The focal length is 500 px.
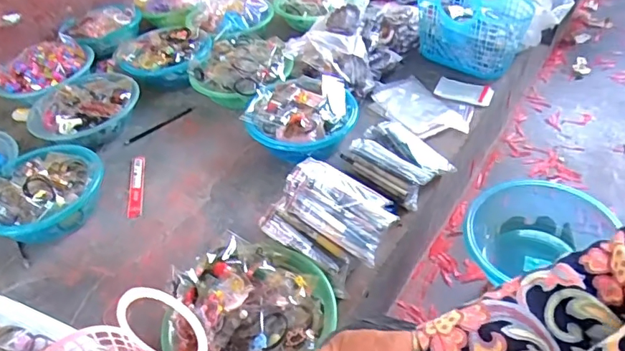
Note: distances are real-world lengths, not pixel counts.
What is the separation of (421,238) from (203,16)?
869mm

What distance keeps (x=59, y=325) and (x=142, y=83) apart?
2.197ft

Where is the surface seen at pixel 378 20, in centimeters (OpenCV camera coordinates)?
(16.8, -39.4, 126.3)

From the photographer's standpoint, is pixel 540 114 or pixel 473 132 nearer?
pixel 473 132

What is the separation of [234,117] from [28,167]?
42.6 centimetres

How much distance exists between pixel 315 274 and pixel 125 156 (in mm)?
566

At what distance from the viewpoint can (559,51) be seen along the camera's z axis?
1.597 metres

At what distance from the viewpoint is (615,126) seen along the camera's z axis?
1.305 metres

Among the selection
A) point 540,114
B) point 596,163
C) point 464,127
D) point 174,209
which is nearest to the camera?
point 174,209

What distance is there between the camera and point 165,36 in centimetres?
128.3

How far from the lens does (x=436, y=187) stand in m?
0.949

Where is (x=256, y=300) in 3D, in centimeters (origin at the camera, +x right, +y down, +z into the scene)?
(-7.9, 17.6, 70.1)

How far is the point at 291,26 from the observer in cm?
141.7

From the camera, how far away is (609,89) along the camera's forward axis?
4.672ft

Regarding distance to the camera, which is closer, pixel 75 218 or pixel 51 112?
pixel 75 218

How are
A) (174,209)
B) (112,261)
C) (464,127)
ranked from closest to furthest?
(112,261) → (174,209) → (464,127)

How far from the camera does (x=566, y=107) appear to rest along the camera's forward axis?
1.380 m

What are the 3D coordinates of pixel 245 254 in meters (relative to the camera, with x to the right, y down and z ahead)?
(-0.103, 0.122, 0.766)

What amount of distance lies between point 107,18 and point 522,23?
111.6cm

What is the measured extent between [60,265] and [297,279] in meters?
0.446

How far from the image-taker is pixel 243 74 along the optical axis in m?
1.133

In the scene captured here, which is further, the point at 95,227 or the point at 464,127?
the point at 464,127

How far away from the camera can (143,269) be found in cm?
85.0
